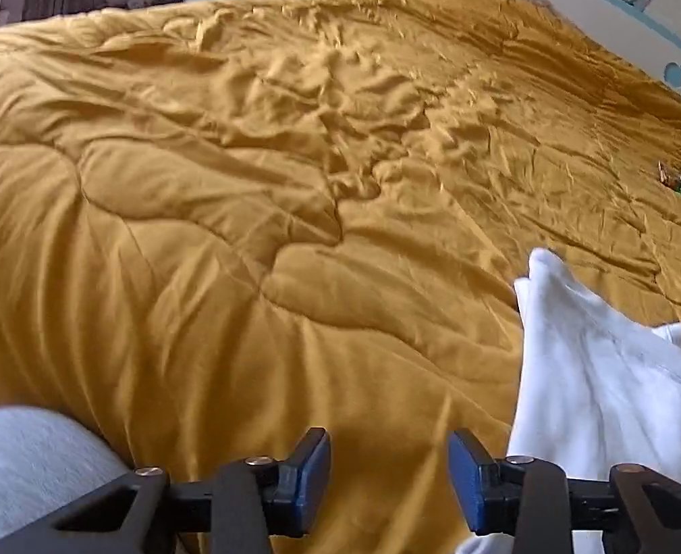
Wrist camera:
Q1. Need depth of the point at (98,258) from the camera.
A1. About 0.211 metres.

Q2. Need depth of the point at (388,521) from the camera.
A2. About 0.180 metres.

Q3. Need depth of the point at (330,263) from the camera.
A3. About 0.267 metres.

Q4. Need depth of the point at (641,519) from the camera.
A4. About 0.066 metres.

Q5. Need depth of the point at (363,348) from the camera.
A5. About 0.226 metres.

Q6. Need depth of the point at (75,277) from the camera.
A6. About 0.204 metres.

